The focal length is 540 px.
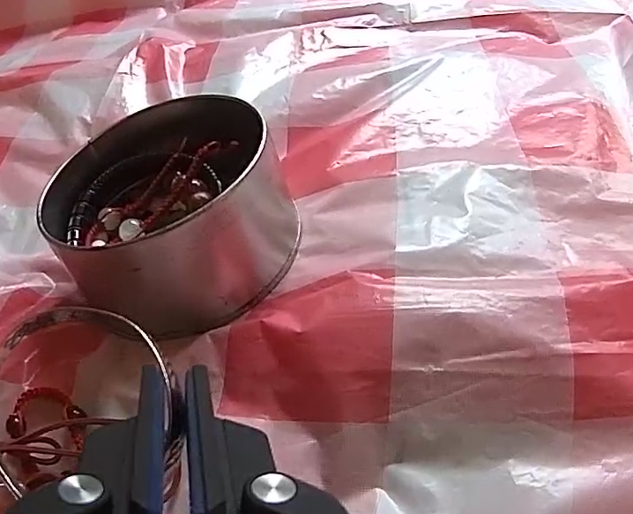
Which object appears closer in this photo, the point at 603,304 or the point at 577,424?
the point at 577,424

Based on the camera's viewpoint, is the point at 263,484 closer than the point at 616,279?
Yes

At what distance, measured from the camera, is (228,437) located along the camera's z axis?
9.6cm

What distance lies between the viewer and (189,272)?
173 mm

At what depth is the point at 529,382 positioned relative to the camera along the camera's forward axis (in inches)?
5.92

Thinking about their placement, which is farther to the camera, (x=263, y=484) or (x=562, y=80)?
(x=562, y=80)

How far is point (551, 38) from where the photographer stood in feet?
0.956

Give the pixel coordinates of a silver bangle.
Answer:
[72,316]

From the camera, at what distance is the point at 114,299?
0.594ft

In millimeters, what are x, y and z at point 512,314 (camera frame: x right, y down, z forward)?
(63, 18, 164)

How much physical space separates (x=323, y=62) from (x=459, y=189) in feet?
0.459

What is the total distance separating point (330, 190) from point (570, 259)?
0.101 meters

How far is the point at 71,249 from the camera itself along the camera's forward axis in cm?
16.9

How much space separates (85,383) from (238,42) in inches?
9.85

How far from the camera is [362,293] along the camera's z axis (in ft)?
0.575

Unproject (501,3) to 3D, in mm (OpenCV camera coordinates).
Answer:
(139, -170, 335)

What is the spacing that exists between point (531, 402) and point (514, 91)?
0.554 ft

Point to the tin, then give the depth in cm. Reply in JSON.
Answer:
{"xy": [213, 261], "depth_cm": 17.5}

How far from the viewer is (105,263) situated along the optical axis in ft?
0.552
